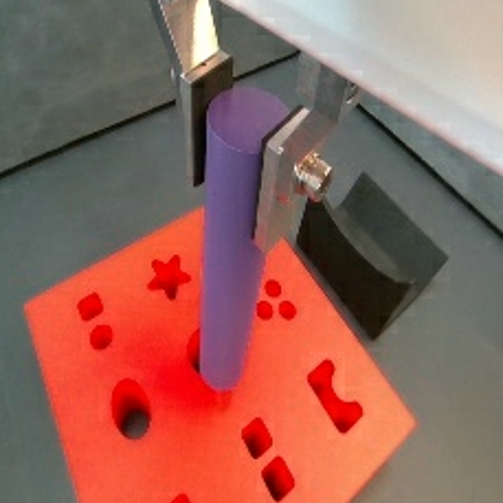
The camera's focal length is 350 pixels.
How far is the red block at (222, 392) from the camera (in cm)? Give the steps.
Actual size: about 23.1 cm
Edges: (70, 475), (346, 326)
Apparent size = sqrt((346 - 70)^2 + (475 - 326)^2) = 314 px
Depth = focal length * actual size / apparent size = 350 * 23.1 / 314 = 25.7 cm
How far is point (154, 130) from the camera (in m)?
0.486
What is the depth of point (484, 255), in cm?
41.5
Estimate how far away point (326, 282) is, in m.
0.381
